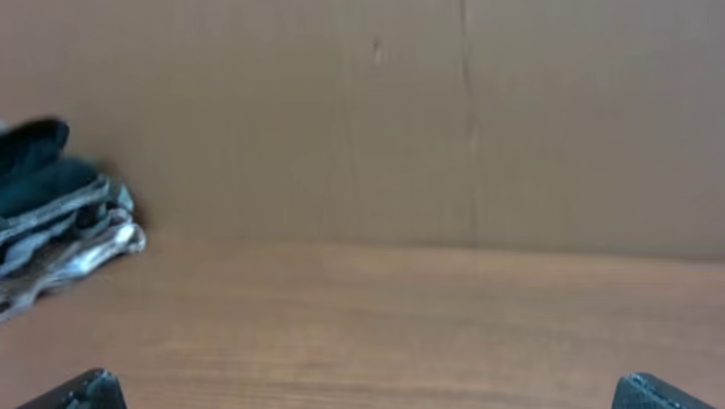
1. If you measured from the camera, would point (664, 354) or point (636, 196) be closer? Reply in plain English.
Point (664, 354) is closer to the camera.
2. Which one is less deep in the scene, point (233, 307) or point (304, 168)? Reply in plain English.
Pretty sure it's point (233, 307).
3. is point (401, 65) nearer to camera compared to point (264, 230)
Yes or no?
yes
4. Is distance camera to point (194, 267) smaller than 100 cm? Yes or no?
yes
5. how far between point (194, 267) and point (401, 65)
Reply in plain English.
I get 36.7 cm.
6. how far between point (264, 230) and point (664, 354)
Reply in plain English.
They're about 51.3 cm apart.
